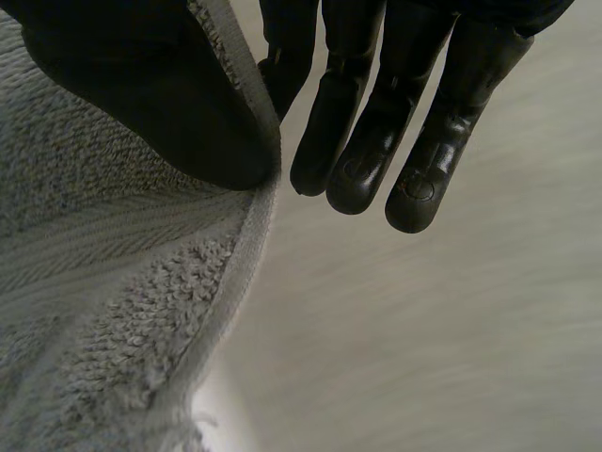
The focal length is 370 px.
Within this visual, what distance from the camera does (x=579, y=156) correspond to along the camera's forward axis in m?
0.505

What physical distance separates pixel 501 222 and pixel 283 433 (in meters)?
0.473

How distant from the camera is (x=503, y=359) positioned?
0.535m

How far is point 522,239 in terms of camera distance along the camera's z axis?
0.523 meters

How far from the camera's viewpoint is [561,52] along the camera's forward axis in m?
0.503

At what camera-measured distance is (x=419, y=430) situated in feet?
1.843

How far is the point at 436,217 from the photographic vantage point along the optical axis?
0.542 metres

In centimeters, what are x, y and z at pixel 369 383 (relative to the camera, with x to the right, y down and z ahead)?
(11.1, 24.9, 57.2)

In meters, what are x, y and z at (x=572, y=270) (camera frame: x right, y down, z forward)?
(0.384, 0.067, 0.513)

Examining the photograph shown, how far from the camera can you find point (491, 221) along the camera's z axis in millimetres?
529

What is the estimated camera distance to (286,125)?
0.578 meters

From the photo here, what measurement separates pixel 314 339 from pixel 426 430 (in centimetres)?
21.7

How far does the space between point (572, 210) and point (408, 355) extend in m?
0.309

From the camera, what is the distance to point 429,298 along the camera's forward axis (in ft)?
1.803

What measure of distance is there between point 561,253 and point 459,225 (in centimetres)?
14.2

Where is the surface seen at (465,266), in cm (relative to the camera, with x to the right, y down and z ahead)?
(24.4, 6.4, 53.8)

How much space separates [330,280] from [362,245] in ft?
0.240

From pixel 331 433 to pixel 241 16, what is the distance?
0.677 m
